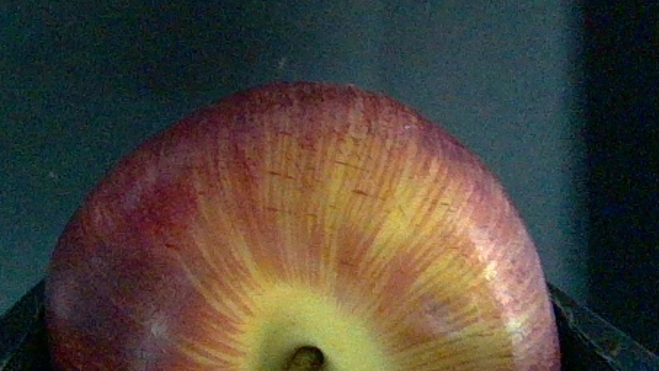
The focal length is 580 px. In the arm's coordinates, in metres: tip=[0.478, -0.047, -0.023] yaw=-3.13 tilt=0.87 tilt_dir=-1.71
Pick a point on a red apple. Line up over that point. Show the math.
Red apple: at (298, 301)
Spot straight below the gripper: (292, 292)
Gap right in the image ≈ -0.007 m
Gap up in the image ≈ -0.005 m
Image right, in the arm's axes = (cos(yaw), sin(yaw)) = (cos(-3.13), sin(-3.13)) = (-1.000, -0.012)
Image up, in the arm's axes = (-sin(yaw), cos(yaw)) = (0.012, -1.000)
Move = gap right × image right + gap up × image up = -0.007 × (-1.000, -0.012) + (-0.005) × (0.012, -1.000) = (0.007, 0.005) m
Goal = tip + move = (0.478, -0.047) + (0.007, 0.005) = (0.485, -0.042) m
Length of the move = √(0.007² + 0.005²) = 0.009 m
Lined up to begin with (within 0.02 m)? 0.009 < 0.02, so yes
